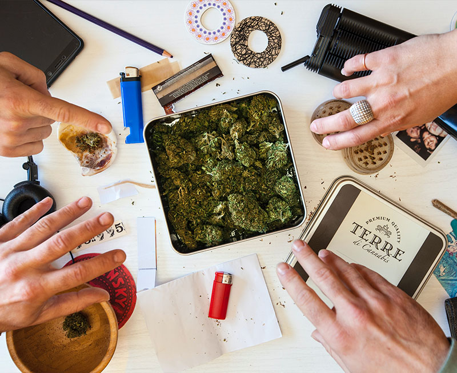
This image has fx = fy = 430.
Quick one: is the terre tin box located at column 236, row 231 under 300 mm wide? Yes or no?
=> yes
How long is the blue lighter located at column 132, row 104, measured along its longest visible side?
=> around 84 mm
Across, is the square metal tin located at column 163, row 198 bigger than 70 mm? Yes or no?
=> yes
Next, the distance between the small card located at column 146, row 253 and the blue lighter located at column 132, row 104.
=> I'd say 166 mm.
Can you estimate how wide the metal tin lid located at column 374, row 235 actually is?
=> About 148 mm.
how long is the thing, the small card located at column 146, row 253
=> I'd guess 81 mm.
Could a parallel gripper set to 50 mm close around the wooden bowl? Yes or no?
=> no
